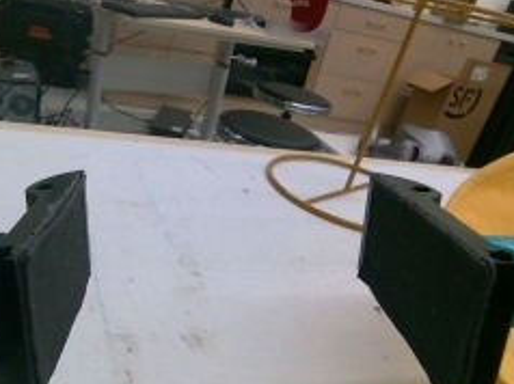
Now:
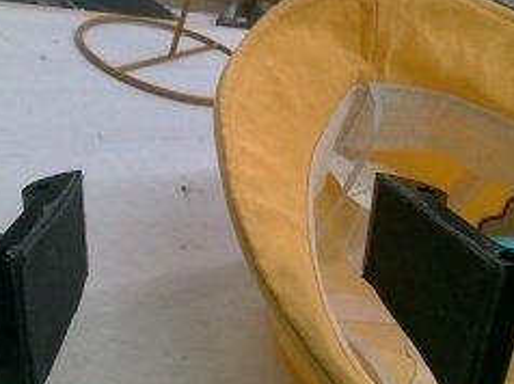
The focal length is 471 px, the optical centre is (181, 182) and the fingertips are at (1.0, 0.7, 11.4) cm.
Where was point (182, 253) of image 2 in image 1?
[385, 363]
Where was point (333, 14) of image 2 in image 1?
out of view
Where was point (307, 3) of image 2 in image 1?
[497, 172]
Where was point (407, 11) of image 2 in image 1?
out of view
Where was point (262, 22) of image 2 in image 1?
[461, 187]
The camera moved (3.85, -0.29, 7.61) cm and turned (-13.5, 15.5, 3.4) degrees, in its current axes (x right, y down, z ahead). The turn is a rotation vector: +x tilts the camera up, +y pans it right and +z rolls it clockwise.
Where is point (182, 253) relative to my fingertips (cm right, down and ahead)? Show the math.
Match in image 1: (385, 363)
Lens distortion: small
With the camera's turn undone = (385, 363) rotated by (13.5, -15.5, -3.4) degrees = (245, 228)
Parallax in x = 245 - 182 = 63 px
Pixels from centre = 245 - 181 = 64 px
Depth = (focal length * move right - pixels from centre * move ahead) / parallax = (471 * 3.85 - 64 * 7.61) / 63 = (1813.35 - 487.04) / 63 = 1326.31 / 63 = 21.1 cm
Right of the camera = (x - centre x) * depth / focal length = (182 - 181) * 21.1 / 471 = 0.0 cm
Down from the camera = (y - centre y) * depth / focal length = (253 - 182) * 21.1 / 471 = 3.2 cm
From the fingertips = (right, down, depth) - fingertips = (0.0, 3.2, 21.1) - (1.0, 0.7, 11.4) = (-1.0, 2.5, 9.7) cm
Between the fingers? no
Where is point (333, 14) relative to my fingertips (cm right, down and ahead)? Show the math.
Match in image 1: out of view, so can't triangulate
Depth by eye: about 17.2 cm
Right of the camera = (x - centre x) * depth / focal length = (333 - 181) * 17.2 / 471 = 5.6 cm
Down from the camera = (y - centre y) * depth / focal length = (14 - 182) * 17.2 / 471 = -6.1 cm
From the fingertips = (right, down, depth) - fingertips = (5.6, -6.1, 17.2) - (1.0, 0.7, 11.4) = (4.6, -6.8, 5.8) cm
Between the fingers? no
